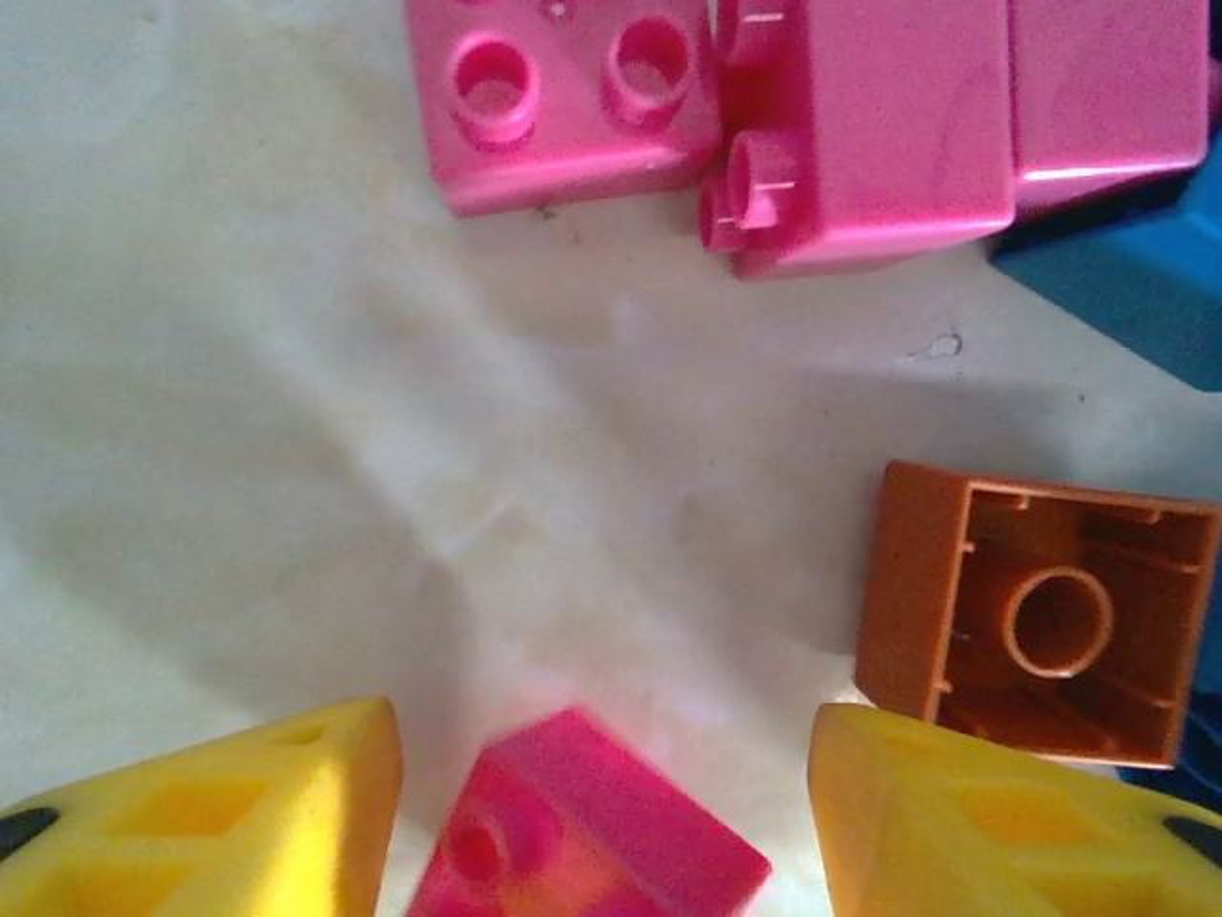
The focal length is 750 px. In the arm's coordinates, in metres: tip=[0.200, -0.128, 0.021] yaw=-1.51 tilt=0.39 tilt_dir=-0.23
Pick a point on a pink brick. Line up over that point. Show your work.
Pink brick: pixel (611, 841)
Spot straight below the gripper: (595, 704)
Error right in the image ≈ 0.001 m
Error up in the image ≈ -0.012 m
Image right, in the arm's axes = (cos(yaw), sin(yaw)) = (cos(-1.51), sin(-1.51)) = (0.061, -0.998)
Image up, in the arm's axes = (-sin(yaw), cos(yaw)) = (0.998, 0.061)
Move = error right × image right + error up × image up = 0.001 × (0.061, -0.998) + (-0.012) × (0.998, 0.061) = (-0.012, -0.002) m
Target = tip + move = (0.200, -0.128) + (-0.012, -0.002) = (0.188, -0.130) m
Length of the move = √((-0.012)² + (-0.002)²) = 0.012 m
Lined up to begin with (within 0.02 m)? 0.012 < 0.02, so yes
